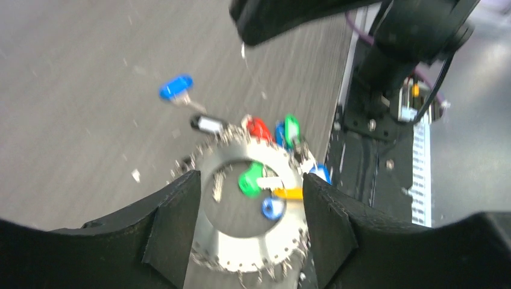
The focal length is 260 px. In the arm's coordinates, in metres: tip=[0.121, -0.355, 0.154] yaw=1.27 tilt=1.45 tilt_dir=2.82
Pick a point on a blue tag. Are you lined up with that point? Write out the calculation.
Blue tag: at (178, 84)
Where the gripper would land if it went straight down: (240, 235)
Error right in the picture ≈ -0.086 m
Error up in the picture ≈ 0.183 m
Picture right, in the arm's axes = (cos(yaw), sin(yaw)) = (cos(1.27), sin(1.27)) = (0.296, 0.955)
Picture up, in the arm's axes = (-sin(yaw), cos(yaw)) = (-0.955, 0.296)
Move = error right × picture right + error up × picture up = -0.086 × (0.296, 0.955) + 0.183 × (-0.955, 0.296) = (-0.200, -0.028) m
New position = tip + move = (0.121, -0.355) + (-0.200, -0.028) = (-0.079, -0.383) m
Length of the move = √((-0.200)² + (-0.028)²) = 0.202 m
Lined up (within 0.02 m)? 0.202 ≥ 0.02, so no
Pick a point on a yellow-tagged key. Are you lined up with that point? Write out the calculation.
Yellow-tagged key: at (288, 194)
Where the gripper would land if it went straight down: (240, 235)
Error right in the picture ≈ 0.047 m
Error up in the picture ≈ 0.039 m
Picture right, in the arm's axes = (cos(yaw), sin(yaw)) = (cos(1.27), sin(1.27)) = (0.296, 0.955)
Picture up, in the arm's axes = (-sin(yaw), cos(yaw)) = (-0.955, 0.296)
Move = error right × picture right + error up × picture up = 0.047 × (0.296, 0.955) + 0.039 × (-0.955, 0.296) = (-0.023, 0.056) m
New position = tip + move = (0.121, -0.355) + (-0.023, 0.056) = (0.098, -0.299) m
Length of the move = √((-0.023)² + 0.056²) = 0.061 m
Lined up (within 0.02 m)? 0.061 ≥ 0.02, so no
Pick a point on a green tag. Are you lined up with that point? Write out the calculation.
Green tag: at (291, 126)
Where the gripper would land if it went straight down: (240, 235)
Error right in the picture ≈ 0.057 m
Error up in the picture ≈ 0.126 m
Picture right, in the arm's axes = (cos(yaw), sin(yaw)) = (cos(1.27), sin(1.27)) = (0.296, 0.955)
Picture up, in the arm's axes = (-sin(yaw), cos(yaw)) = (-0.955, 0.296)
Move = error right × picture right + error up × picture up = 0.057 × (0.296, 0.955) + 0.126 × (-0.955, 0.296) = (-0.103, 0.092) m
New position = tip + move = (0.121, -0.355) + (-0.103, 0.092) = (0.018, -0.263) m
Length of the move = √((-0.103)² + 0.092²) = 0.138 m
Lined up (within 0.02 m)? 0.138 ≥ 0.02, so no
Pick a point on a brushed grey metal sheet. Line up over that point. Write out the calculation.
Brushed grey metal sheet: at (91, 52)
Where the gripper would land if it went straight down: (240, 235)
Error right in the picture ≈ -0.212 m
Error up in the picture ≈ 0.234 m
Picture right, in the arm's axes = (cos(yaw), sin(yaw)) = (cos(1.27), sin(1.27)) = (0.296, 0.955)
Picture up, in the arm's axes = (-sin(yaw), cos(yaw)) = (-0.955, 0.296)
Move = error right × picture right + error up × picture up = -0.212 × (0.296, 0.955) + 0.234 × (-0.955, 0.296) = (-0.286, -0.133) m
New position = tip + move = (0.121, -0.355) + (-0.286, -0.133) = (-0.165, -0.488) m
Length of the move = √((-0.286)² + (-0.133)²) = 0.315 m
Lined up already (within 0.02 m)? 0.315 ≥ 0.02, so no
